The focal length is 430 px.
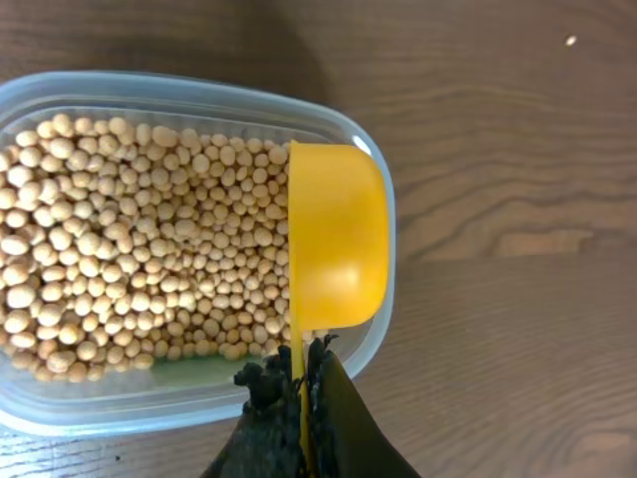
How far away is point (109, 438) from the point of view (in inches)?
7.96

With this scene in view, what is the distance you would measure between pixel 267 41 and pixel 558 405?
36.4 cm

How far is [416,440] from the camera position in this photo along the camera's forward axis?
0.973 ft

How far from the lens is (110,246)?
15.4cm

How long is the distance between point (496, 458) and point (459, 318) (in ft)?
0.393

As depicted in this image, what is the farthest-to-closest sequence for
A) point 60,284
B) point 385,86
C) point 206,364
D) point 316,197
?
point 385,86, point 206,364, point 60,284, point 316,197

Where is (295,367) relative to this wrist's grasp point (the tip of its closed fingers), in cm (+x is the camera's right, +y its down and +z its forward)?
(0.1, -0.8, -0.6)

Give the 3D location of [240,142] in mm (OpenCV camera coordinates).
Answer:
(-33, -40, 177)

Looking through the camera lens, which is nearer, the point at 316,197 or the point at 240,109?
the point at 316,197

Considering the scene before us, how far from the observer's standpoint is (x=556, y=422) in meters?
0.372

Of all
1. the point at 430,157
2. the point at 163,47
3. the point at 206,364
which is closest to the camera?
the point at 206,364

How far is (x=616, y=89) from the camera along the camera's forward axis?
0.400m

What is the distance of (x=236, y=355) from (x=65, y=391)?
65mm

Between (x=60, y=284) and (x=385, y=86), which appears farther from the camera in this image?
(x=385, y=86)

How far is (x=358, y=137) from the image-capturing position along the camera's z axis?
0.594 feet

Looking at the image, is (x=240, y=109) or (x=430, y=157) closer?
(x=240, y=109)

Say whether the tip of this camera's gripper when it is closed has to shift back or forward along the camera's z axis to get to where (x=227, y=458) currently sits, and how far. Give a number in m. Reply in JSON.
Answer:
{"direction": "back", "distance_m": 0.033}

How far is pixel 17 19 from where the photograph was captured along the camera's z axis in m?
0.179

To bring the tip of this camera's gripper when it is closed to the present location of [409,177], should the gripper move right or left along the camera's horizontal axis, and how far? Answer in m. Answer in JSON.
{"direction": "right", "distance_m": 0.065}

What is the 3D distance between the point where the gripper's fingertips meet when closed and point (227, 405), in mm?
77

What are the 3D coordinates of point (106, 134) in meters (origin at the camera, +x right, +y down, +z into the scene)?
(-0.076, -0.037, 0.149)

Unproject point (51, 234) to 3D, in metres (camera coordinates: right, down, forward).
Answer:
(-0.092, -0.002, 0.142)

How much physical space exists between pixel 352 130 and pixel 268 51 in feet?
0.302

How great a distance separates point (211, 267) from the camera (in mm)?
182

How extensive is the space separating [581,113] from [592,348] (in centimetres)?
20.5

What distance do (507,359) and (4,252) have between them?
33.3 cm

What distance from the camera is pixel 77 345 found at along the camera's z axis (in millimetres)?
149
